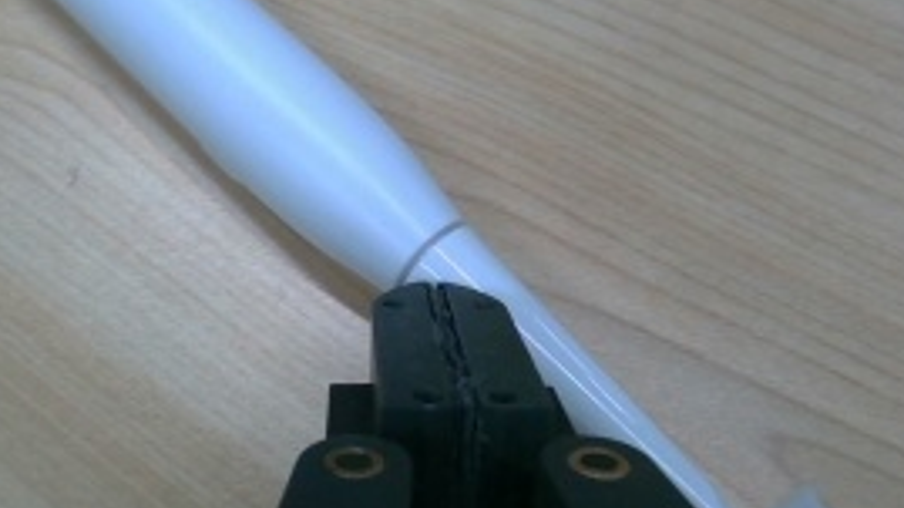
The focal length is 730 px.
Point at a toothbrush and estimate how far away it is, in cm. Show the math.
Location: (280, 122)
Edge pixels: (368, 282), (443, 196)
Size in the image = sqrt((443 - 368)^2 + (282 - 196)^2) = 114 px
True size: about 1.7 cm
Depth = focal length * true size / size in the image = 730 * 1.7 / 114 = 10.9 cm
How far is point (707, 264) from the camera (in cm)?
12.4
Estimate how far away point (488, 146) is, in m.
0.13
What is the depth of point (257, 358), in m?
0.12
